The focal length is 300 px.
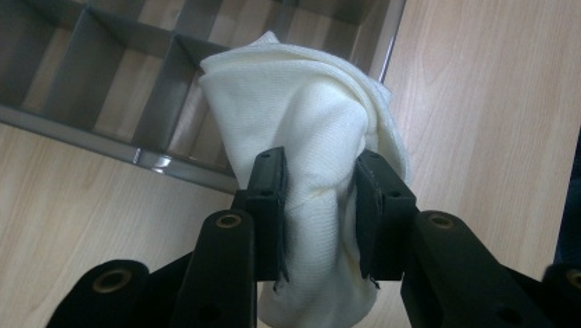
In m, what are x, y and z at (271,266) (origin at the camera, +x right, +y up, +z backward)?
(-0.005, -0.027, -0.080)

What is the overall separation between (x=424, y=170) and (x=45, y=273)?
290mm

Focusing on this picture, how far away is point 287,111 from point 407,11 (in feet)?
0.660

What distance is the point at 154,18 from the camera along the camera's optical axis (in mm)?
240

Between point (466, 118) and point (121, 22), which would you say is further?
point (466, 118)

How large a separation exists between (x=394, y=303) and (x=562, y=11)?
27.3cm

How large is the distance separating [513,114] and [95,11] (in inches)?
12.19

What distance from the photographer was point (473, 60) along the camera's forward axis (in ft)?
0.794

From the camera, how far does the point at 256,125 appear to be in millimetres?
112

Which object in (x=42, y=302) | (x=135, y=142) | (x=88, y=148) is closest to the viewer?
(x=88, y=148)

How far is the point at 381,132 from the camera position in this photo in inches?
4.08

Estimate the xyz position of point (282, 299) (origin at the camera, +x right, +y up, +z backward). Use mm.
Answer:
(-2, -41, -91)

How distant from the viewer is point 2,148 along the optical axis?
22.6 centimetres

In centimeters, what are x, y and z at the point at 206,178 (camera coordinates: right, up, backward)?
(-4.1, -0.7, -14.6)

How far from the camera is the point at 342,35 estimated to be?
241 millimetres

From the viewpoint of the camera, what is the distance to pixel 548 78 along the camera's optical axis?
24.1cm

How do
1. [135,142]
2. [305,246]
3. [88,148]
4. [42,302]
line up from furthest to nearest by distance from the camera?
[42,302] → [135,142] → [88,148] → [305,246]

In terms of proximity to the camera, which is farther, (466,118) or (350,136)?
(466,118)

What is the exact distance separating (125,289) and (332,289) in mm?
60

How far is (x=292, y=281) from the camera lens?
0.089 m

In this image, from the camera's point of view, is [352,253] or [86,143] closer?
[352,253]

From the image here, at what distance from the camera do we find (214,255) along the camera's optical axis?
6.1 cm

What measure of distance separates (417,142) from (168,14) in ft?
0.728
